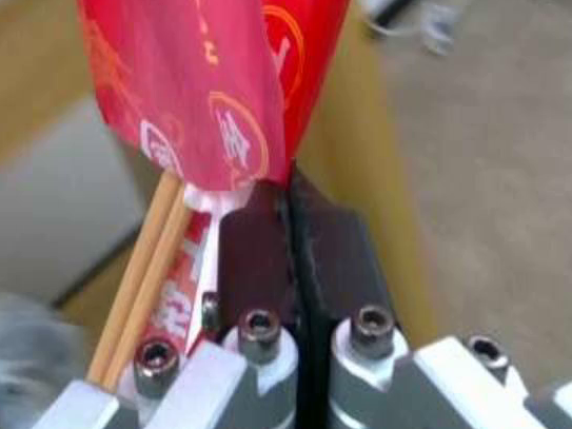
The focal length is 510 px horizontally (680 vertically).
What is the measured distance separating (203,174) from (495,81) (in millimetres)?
988

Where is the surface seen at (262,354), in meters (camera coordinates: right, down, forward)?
(-0.004, 0.018, 0.091)

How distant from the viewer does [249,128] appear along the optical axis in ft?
0.420

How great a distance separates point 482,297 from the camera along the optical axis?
69.8cm

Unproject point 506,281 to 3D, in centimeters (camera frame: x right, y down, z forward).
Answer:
(28.4, 6.5, 70.0)

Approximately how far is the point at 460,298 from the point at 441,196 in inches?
7.14

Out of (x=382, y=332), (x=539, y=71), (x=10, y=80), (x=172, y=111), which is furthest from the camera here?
(x=539, y=71)

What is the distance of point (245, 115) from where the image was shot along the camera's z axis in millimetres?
126

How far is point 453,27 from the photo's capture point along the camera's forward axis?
1.217 metres

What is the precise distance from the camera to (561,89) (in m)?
0.921

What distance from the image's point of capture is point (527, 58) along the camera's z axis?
101.7 cm

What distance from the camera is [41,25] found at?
15.99 inches

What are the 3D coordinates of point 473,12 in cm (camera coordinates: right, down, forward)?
(43.0, -35.4, 122.5)

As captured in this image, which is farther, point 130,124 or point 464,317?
point 464,317

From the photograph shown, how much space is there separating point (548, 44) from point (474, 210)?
385 millimetres

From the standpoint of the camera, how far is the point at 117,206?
103.5 cm

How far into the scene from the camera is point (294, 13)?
13.4 cm

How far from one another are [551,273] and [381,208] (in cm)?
31.1

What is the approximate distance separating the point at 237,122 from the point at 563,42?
1.051 meters

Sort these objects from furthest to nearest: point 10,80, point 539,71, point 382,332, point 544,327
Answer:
1. point 539,71
2. point 544,327
3. point 10,80
4. point 382,332

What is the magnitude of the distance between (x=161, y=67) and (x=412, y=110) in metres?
0.981

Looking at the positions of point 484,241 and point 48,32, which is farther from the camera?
point 484,241

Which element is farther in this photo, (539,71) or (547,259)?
(539,71)
